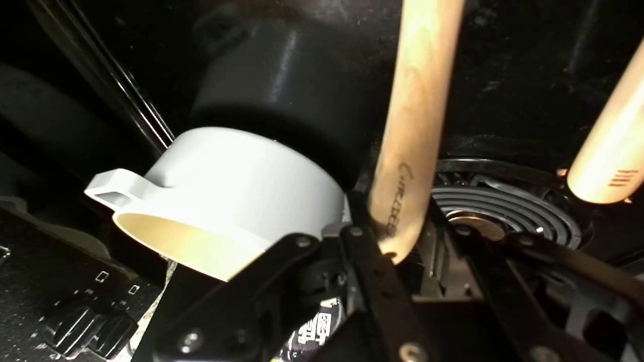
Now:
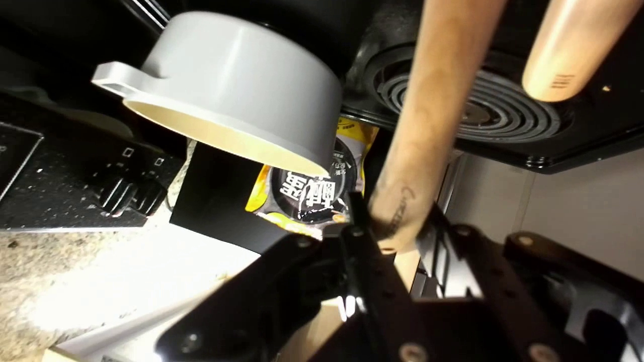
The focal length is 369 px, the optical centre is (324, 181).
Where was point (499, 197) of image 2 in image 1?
hidden
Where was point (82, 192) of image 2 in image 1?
[35, 326]
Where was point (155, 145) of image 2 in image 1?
[130, 268]
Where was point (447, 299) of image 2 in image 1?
on the gripper
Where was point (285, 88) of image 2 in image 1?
[297, 200]
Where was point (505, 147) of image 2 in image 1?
hidden
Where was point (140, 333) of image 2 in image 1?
out of view
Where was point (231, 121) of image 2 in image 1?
[240, 233]
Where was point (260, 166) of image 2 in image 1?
hidden
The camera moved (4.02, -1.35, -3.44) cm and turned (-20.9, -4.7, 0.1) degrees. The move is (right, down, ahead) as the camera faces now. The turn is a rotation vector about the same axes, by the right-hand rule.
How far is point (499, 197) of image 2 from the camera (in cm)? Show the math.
Same point in image 1: hidden, so can't triangulate
Depth ≈ 227.5 cm
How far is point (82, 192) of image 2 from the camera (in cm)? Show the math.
Same point in image 1: (35, 326)
Lens distortion: small
With the camera's turn undone = (35, 326) rotated by (20.9, 4.7, -0.1) degrees = (98, 181)
Parallax in x = 98 - 82 = 16 px
Pixels from centre = 98 - 324 = -226 px
Depth = (focal length × move right - pixels from centre × move ahead) / parallax = (369 × 4.02 - (-226) × (-3.44)) / 16 = (1483.38 - 777.44) / 16 = 705.94 / 16 = 44.1 cm
